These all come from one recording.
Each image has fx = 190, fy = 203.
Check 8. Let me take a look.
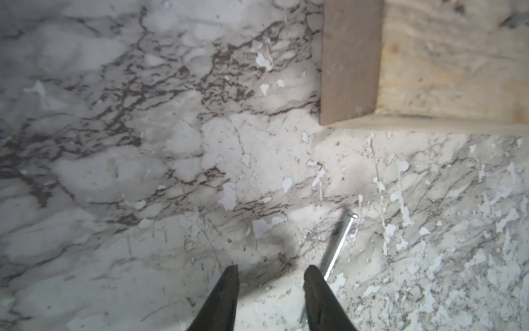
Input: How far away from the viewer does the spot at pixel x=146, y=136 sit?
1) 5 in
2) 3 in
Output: 2)
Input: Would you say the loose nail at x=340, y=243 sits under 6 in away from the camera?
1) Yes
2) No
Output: 1)
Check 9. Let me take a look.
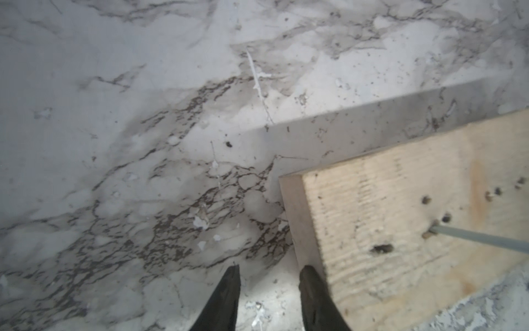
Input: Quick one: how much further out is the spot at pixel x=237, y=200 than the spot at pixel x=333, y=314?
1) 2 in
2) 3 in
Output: 1)
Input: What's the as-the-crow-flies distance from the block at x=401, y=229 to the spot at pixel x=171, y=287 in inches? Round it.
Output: 5 in
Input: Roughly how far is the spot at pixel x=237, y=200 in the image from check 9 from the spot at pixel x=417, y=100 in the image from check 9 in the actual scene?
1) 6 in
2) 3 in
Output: 1)
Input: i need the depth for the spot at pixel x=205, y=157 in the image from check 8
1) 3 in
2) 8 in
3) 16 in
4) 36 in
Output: 1)
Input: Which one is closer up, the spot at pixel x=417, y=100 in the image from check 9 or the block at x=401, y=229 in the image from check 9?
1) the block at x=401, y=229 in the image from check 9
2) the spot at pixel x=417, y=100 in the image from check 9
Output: 1)
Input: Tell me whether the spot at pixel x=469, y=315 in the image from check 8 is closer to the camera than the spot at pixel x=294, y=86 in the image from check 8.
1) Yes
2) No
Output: 2)
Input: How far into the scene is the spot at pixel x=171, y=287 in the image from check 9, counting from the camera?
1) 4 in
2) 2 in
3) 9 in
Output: 1)
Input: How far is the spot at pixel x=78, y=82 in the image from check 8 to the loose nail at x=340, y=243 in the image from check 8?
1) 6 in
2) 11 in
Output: 1)
